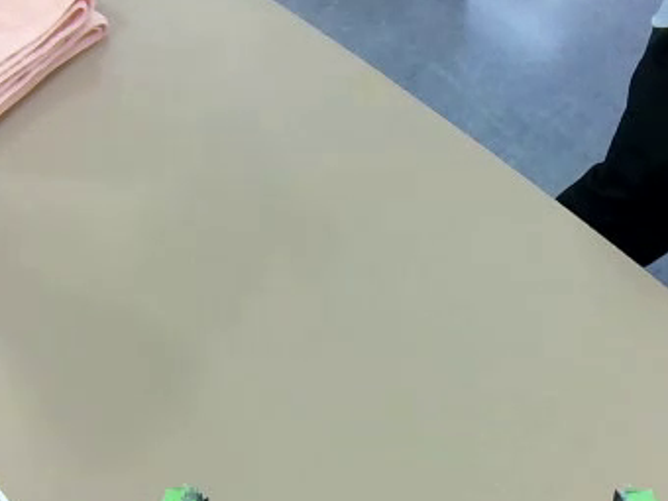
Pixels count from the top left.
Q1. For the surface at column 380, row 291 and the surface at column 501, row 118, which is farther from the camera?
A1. surface at column 501, row 118

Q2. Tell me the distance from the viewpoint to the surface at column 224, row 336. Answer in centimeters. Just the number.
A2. 64.1

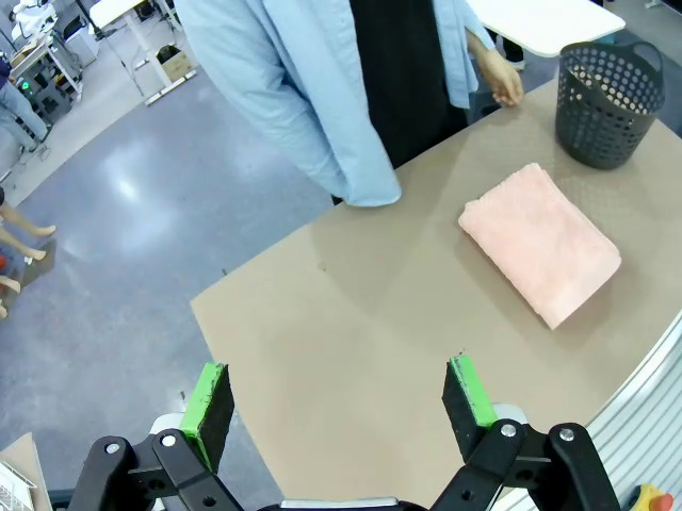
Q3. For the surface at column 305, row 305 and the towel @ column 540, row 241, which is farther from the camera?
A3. surface at column 305, row 305

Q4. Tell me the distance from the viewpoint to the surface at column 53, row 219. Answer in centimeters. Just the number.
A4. 229.4

